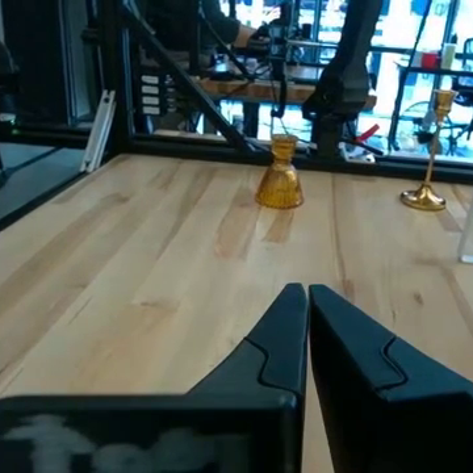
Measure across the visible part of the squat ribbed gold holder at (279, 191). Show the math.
Real span ≈ 9.7 cm
Edges: (279, 135), (279, 208)
Span in pixels = 208 - 135 = 73 px
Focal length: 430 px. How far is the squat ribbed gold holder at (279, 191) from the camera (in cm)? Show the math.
Depth = focal length · real span / span in pixels = 430 · 9.7 / 73 = 57.1 cm
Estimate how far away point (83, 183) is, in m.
0.62
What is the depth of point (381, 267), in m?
0.46
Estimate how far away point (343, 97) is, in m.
0.67
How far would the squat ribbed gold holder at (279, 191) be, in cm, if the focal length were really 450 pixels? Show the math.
Depth = focal length · real span / span in pixels = 450 · 9.7 / 73 = 59.8 cm
